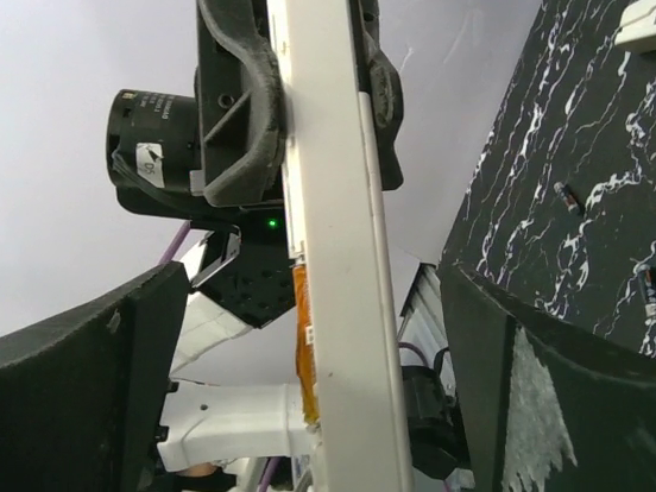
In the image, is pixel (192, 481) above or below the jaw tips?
below

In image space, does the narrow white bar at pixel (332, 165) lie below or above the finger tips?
above

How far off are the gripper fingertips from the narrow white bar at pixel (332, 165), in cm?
3.6cm

